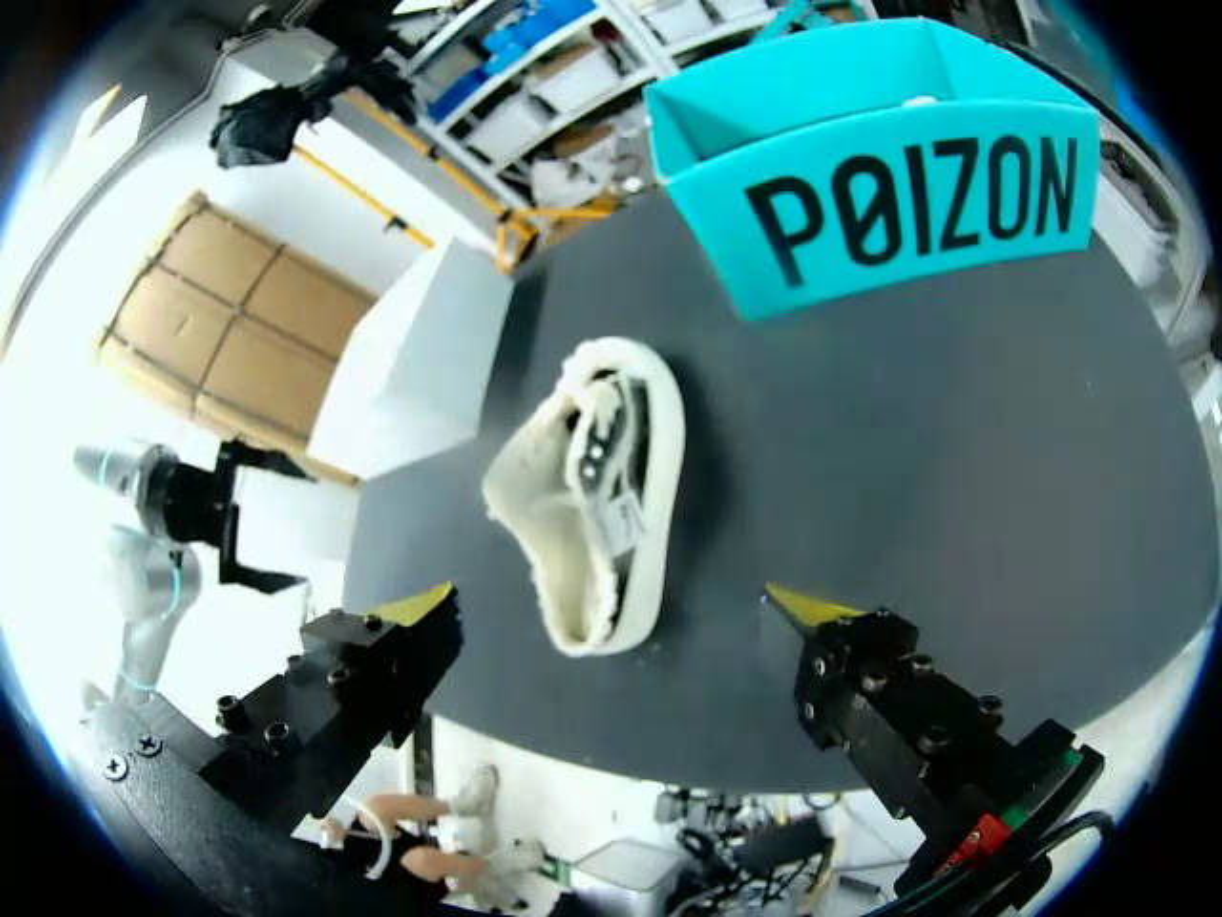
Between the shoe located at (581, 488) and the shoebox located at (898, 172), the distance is 0.300m.
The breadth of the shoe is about 0.142m.
